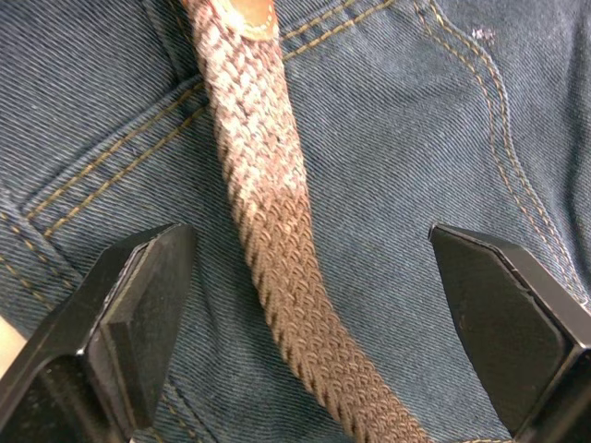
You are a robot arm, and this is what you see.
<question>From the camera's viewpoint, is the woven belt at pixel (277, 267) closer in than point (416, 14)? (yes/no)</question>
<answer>yes</answer>
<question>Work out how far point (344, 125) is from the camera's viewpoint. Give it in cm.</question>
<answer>approximately 11.9 centimetres</answer>
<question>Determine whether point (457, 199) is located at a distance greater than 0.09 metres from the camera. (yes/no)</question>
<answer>yes</answer>
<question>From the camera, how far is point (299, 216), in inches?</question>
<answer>approximately 3.7 inches</answer>
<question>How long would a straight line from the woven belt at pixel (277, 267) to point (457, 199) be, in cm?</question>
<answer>approximately 8.0 centimetres</answer>
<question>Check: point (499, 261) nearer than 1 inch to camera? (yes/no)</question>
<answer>no</answer>
